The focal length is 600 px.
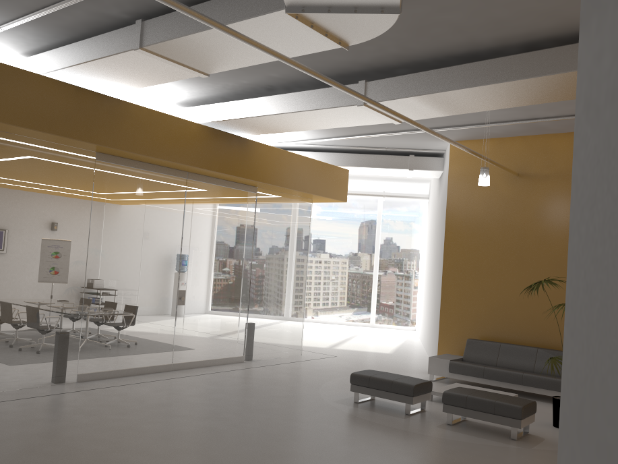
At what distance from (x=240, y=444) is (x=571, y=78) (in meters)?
5.21

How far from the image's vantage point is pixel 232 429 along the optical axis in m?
6.60

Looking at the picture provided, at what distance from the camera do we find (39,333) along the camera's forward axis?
26.1ft

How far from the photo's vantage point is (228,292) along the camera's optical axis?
1076 cm

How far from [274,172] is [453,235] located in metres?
3.66

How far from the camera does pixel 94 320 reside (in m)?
8.61

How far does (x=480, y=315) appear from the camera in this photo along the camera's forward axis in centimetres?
1109

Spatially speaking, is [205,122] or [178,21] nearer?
[178,21]

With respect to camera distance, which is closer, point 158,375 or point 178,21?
point 178,21

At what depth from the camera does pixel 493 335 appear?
10904 mm

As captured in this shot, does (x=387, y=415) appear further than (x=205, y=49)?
Yes

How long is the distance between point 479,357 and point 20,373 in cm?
732

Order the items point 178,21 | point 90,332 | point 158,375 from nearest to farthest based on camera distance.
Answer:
point 178,21 → point 90,332 → point 158,375

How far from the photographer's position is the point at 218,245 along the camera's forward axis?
34.5 feet

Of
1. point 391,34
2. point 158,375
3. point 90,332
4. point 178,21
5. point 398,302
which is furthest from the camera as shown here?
point 398,302

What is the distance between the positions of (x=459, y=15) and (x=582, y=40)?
8.73 feet

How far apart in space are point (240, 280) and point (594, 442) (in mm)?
8448

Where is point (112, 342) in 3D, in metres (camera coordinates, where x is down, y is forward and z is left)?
(1.65, 8.86, 2.92)

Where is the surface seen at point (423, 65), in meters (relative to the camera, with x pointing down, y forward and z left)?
(-2.11, 7.60, -1.45)

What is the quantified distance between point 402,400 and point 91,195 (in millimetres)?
5174

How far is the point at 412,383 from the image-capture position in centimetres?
790

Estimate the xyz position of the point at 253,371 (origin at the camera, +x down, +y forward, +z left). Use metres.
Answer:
(2.39, 10.17, 0.94)

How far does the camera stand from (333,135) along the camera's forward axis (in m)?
11.9
